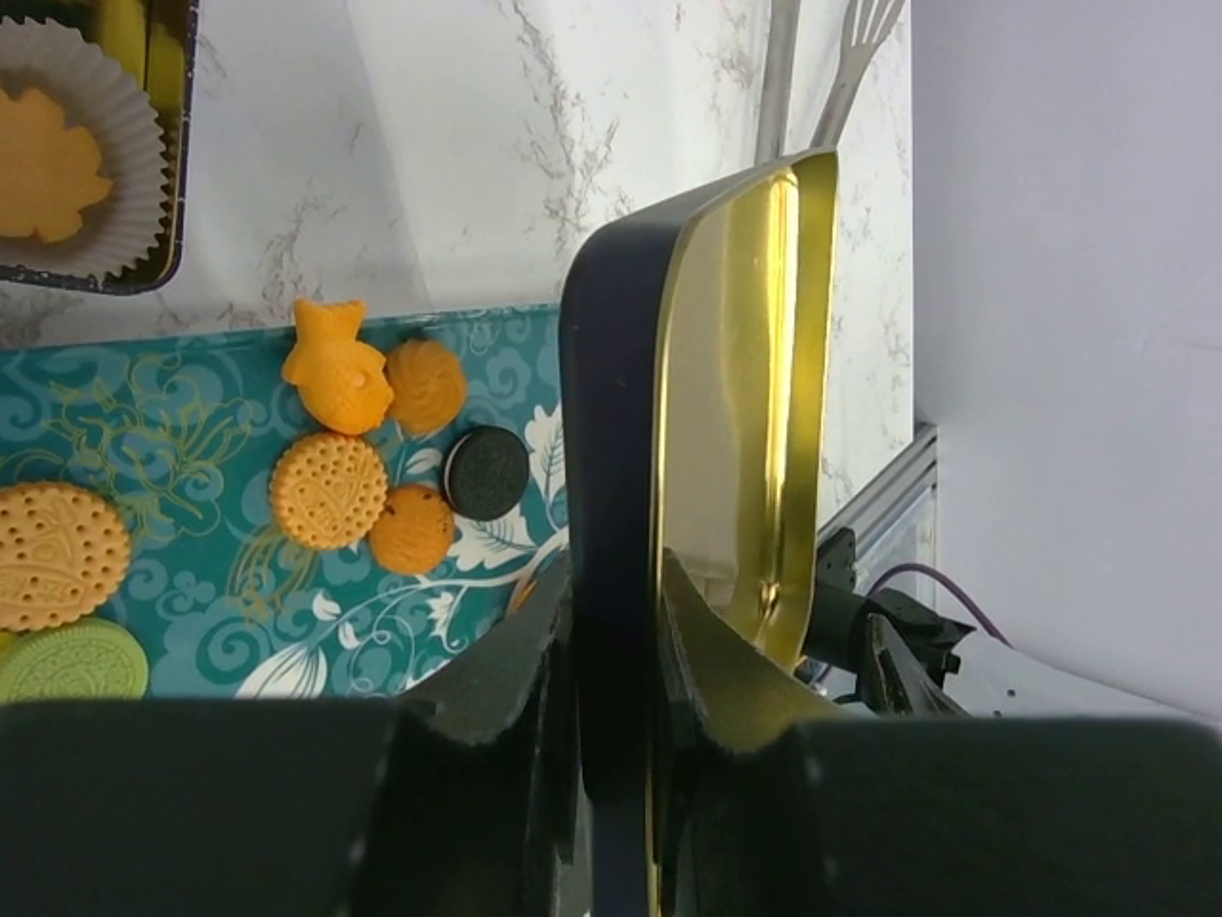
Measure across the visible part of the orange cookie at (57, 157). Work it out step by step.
Real size ≈ 3.9 cm
Endpoints: (57, 104), (57, 241)
Size in pixels = 241 − 104 = 137 px
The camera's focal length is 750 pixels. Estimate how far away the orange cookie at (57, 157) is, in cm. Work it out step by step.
Distance = focal length × real size ÷ size in pixels = 750 × 3.9 ÷ 137 = 21.4 cm
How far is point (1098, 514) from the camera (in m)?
0.744
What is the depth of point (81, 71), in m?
0.212
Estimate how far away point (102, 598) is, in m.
0.248
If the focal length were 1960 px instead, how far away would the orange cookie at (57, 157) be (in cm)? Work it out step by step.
Distance = focal length × real size ÷ size in pixels = 1960 × 3.9 ÷ 137 = 55.8 cm
